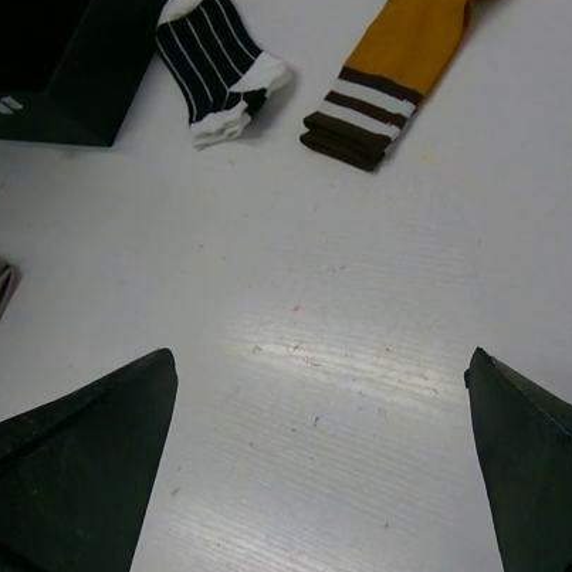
Question: In the picture, if the striped cuff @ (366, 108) slid a little to the left, would the sideways gap between the striped cuff and the short black-and-white striped sock @ (224, 75) widen?
Answer: No

Question: After a quarter turn counterclockwise, is the short black-and-white striped sock @ (224, 75) below or above the striped cuff?
Answer: Below

